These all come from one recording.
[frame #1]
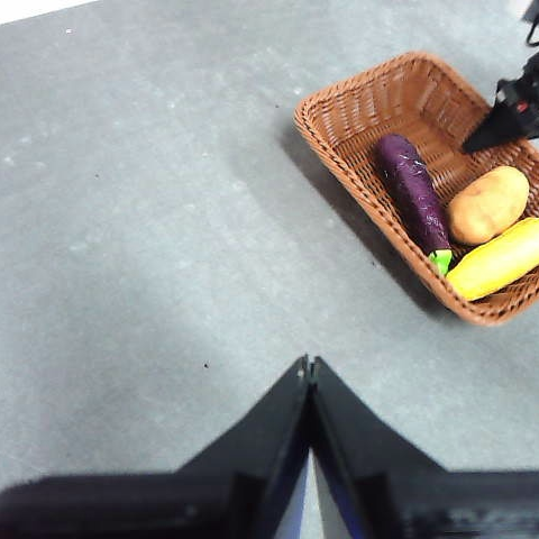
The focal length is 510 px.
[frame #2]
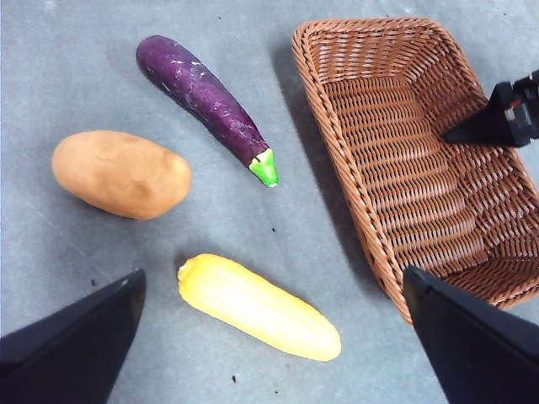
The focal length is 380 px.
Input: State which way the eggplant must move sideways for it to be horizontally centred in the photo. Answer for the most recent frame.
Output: Right.
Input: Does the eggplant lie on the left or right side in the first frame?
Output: Right.
